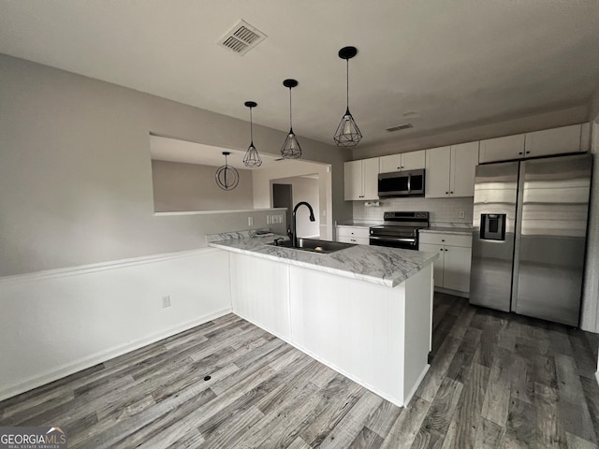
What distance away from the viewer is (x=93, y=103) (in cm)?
205

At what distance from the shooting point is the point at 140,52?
1.74m

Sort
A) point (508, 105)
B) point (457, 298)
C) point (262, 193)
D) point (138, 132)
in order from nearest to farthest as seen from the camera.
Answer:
point (138, 132), point (508, 105), point (457, 298), point (262, 193)

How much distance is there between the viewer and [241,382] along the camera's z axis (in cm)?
188

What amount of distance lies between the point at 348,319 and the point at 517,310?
240 cm

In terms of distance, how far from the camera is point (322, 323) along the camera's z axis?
6.66 feet

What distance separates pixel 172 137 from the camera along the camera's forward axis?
2537 millimetres

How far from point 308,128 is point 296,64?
63.0 inches

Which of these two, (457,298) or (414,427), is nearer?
(414,427)

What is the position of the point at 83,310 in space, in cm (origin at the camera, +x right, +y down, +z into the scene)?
(-186, 74, 208)

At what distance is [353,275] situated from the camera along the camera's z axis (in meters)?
1.55

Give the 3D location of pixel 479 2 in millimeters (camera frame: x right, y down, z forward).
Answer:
(1005, -1240, 1347)

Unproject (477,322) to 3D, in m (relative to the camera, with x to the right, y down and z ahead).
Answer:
(2.02, 1.11, 2.74)

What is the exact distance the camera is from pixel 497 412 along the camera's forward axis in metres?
1.56

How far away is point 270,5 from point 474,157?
3.26m

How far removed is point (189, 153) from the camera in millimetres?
4992

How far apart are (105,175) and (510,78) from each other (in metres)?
3.69

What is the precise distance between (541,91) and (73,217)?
14.8 ft

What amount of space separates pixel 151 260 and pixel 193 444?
163 cm

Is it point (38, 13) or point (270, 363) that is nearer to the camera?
point (38, 13)

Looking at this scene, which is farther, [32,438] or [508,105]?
[508,105]

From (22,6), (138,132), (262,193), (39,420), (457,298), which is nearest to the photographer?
(22,6)

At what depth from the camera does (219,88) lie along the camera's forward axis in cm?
226
